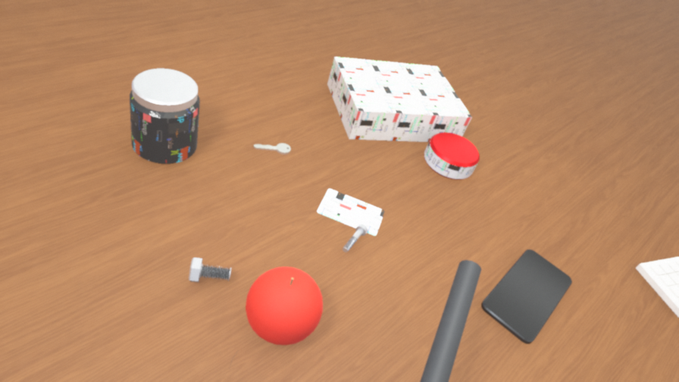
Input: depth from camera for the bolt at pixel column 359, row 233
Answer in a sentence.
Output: The z-distance from the camera to the bolt at pixel column 359, row 233 is 0.661 metres.
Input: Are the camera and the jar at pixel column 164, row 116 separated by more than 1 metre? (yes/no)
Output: No.
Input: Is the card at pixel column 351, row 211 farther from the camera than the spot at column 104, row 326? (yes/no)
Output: Yes.
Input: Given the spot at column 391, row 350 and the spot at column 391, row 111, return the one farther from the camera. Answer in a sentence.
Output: Comparing the spot at column 391, row 111 and the spot at column 391, row 350, the more distant object is the spot at column 391, row 111.
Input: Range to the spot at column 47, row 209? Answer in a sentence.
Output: The scene depth at the spot at column 47, row 209 is 0.584 metres.
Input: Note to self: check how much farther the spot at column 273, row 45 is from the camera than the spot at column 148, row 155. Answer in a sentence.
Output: Along the viewing axis, the spot at column 273, row 45 lies beyond the spot at column 148, row 155 by 0.319 metres.
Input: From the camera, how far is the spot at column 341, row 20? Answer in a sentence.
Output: The range from the camera to the spot at column 341, row 20 is 1.136 metres.
